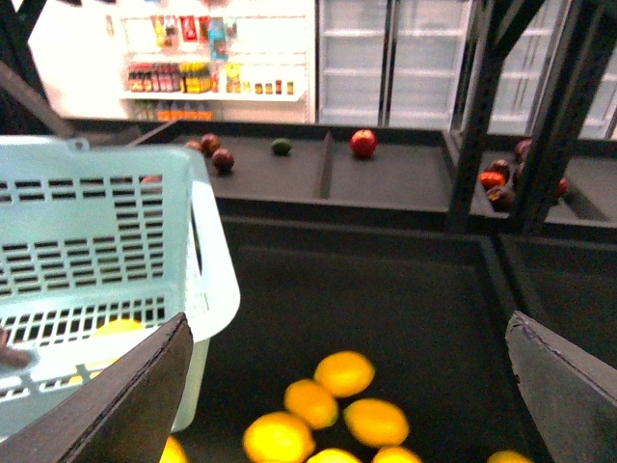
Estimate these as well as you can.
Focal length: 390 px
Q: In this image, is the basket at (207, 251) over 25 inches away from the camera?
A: nope
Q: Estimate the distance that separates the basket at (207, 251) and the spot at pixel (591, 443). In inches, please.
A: 10.6 inches
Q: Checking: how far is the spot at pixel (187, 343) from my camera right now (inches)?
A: 3.8 inches
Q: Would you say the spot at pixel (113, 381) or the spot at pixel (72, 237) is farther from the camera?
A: the spot at pixel (72, 237)
